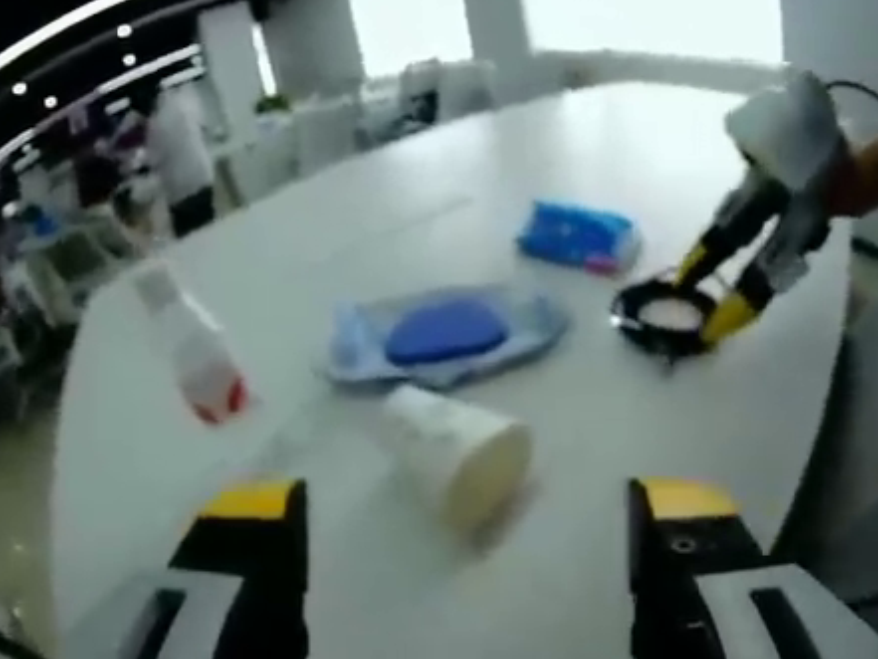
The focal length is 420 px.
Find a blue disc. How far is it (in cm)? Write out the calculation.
Position in the image: (458, 327)
Edges: (386, 341), (500, 320)
Size in the image = sqrt((500 - 386)^2 + (341 - 320)^2) = 116 px
Physical size ≈ 10.4 cm
Depth = focal length * physical size / size in the image = 420 * 10.4 / 116 = 37.7 cm
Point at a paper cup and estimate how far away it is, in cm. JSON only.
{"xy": [468, 454], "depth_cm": 20.6}
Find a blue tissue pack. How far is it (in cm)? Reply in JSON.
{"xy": [570, 235], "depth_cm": 48.0}
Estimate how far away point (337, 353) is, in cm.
35.7
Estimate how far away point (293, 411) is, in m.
0.340
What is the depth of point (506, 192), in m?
0.679
